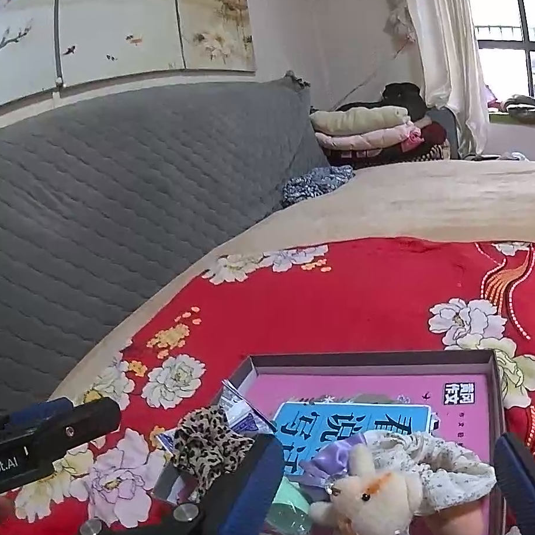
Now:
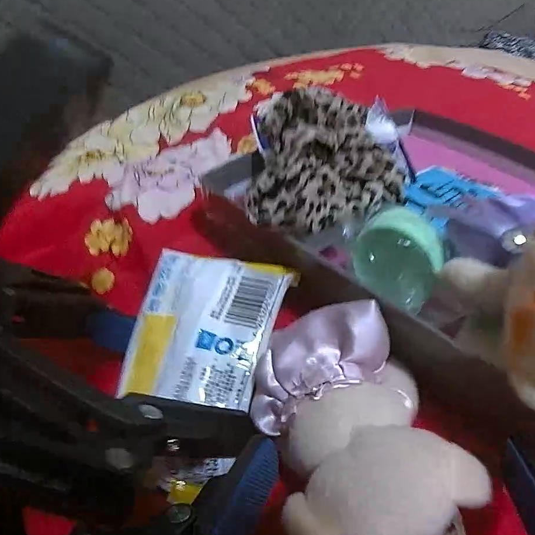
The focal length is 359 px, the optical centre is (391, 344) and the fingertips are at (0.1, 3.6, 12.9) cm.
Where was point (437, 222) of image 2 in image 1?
[295, 485]
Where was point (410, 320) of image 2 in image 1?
out of view
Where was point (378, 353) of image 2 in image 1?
out of view
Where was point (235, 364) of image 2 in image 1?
out of view
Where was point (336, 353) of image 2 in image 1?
out of view
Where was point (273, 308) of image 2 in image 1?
out of view
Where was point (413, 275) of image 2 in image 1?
[298, 519]
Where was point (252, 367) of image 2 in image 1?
out of view
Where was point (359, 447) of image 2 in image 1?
out of view
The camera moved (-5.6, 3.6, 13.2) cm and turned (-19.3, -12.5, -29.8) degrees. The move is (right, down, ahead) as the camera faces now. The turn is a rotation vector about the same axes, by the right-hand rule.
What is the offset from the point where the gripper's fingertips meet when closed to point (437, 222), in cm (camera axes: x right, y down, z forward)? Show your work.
Same point in image 1: (295, 485)
Lens distortion: too large to triangulate
Depth by eye ~ 14.5 cm
Right of the camera ~ 2.0 cm
Down from the camera ~ -5.2 cm
From the fingertips = (right, down, depth) - fingertips = (2.0, -5.2, 14.5) - (0.1, 3.6, 12.9) = (1.9, -8.8, 1.6) cm
Between the fingers? no
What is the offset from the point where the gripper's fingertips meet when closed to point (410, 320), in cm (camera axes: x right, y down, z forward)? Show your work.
Same point in image 1: out of view, so can't triangulate
Depth by eye ~ 12.4 cm
Right of the camera = (x - centre x) * depth / focal length = (410 - 391) * 12.4 / 359 = 0.7 cm
Down from the camera = (y - centre y) * depth / focal length = (320 - 344) * 12.4 / 359 = -0.8 cm
From the fingertips = (right, down, depth) - fingertips = (0.7, -0.8, 12.4) - (0.1, 3.6, 12.9) = (0.6, -4.4, -0.5) cm
Between the fingers? no
